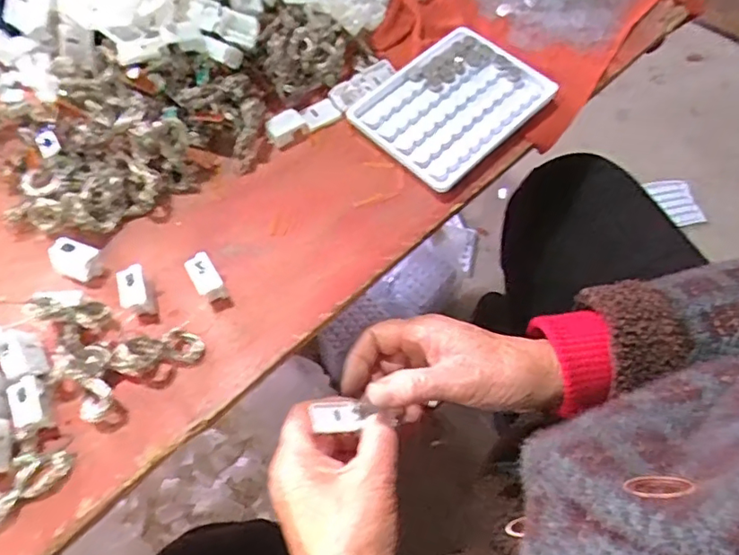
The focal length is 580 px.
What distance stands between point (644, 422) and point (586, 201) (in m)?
0.26

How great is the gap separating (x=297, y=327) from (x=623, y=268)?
276 millimetres

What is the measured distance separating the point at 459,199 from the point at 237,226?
0.499 feet

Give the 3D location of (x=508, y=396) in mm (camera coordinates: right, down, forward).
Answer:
(85, 73, 353)

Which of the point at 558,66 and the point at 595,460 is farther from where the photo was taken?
the point at 558,66

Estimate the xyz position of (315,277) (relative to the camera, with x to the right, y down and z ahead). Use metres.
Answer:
(-0.035, 0.000, 0.373)

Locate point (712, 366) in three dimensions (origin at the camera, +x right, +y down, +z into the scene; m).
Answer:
(0.167, 0.043, 0.281)

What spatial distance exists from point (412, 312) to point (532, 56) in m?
0.45

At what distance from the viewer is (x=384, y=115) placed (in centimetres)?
41.7

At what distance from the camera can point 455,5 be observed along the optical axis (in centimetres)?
49.2

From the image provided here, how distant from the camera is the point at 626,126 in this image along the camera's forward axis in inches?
43.67

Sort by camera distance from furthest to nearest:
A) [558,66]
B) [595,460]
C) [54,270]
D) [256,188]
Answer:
[558,66], [256,188], [54,270], [595,460]

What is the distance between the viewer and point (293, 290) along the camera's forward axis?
36.7cm

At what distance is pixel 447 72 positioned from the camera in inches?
17.13

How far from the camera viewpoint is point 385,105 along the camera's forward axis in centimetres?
42.1

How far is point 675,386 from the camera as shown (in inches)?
10.59

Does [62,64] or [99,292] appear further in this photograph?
[62,64]

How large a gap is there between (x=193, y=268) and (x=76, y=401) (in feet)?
0.32

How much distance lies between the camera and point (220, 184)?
402 millimetres

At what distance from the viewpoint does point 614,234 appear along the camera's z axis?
46.5 centimetres

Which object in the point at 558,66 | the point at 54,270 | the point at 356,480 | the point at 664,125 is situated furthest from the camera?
the point at 664,125

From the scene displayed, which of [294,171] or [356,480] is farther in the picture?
[294,171]

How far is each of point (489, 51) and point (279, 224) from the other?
0.703ft
